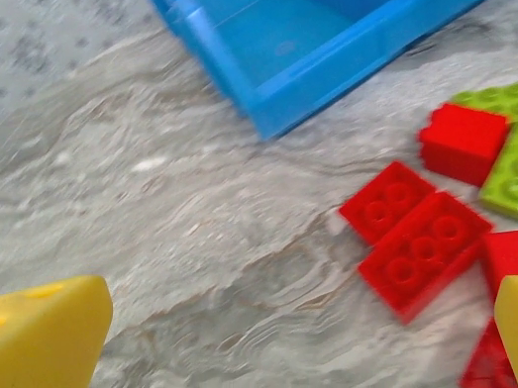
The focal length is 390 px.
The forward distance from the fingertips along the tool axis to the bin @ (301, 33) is 32.1 cm.
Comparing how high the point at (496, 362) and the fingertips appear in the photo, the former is lower.
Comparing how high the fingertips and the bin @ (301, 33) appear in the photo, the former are lower.
